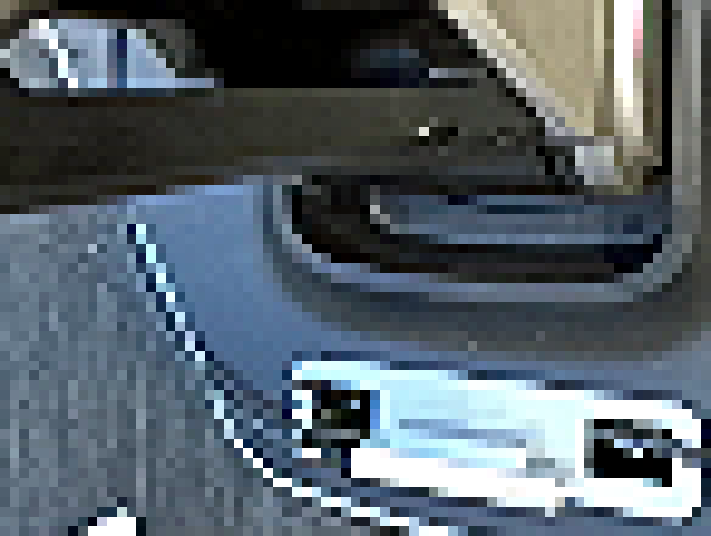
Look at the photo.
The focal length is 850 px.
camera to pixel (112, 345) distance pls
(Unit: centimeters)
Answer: 106.6 cm
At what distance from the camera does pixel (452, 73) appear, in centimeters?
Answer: 27.3 cm
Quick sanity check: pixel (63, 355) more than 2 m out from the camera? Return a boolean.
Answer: false
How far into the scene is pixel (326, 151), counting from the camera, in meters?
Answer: 0.214 m
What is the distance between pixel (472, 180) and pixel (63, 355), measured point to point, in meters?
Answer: 0.871 m
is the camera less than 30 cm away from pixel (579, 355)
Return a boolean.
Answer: false
